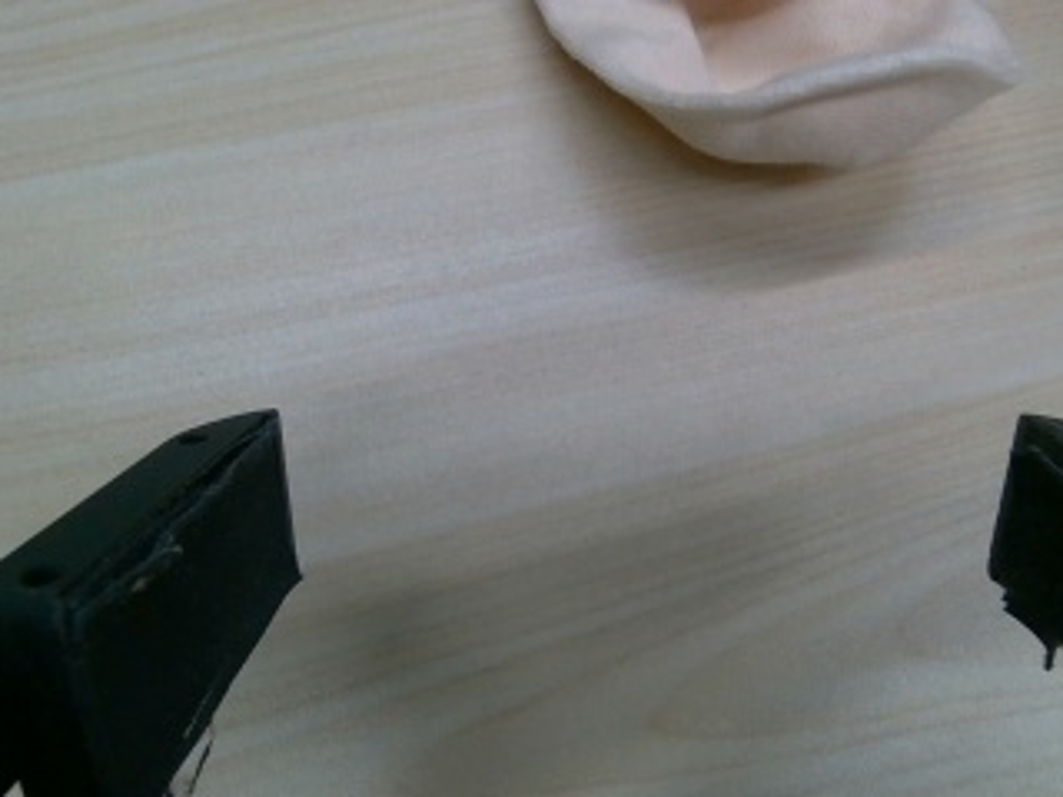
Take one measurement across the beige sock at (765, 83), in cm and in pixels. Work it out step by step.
True size ≈ 6.8 cm
Opposite edges: (606, 83), (1014, 83)
Size in the image = 1014 - 606 = 408 px
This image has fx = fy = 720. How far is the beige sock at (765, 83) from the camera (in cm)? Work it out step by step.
Depth = focal length × true size / size in the image = 720 × 6.8 / 408 = 12.0 cm
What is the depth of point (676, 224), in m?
0.14
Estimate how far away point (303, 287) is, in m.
0.13
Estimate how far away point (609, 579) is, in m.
0.12
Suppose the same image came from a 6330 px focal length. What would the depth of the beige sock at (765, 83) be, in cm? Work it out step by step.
Depth = focal length × true size / size in the image = 6330 × 6.8 / 408 = 105.5 cm
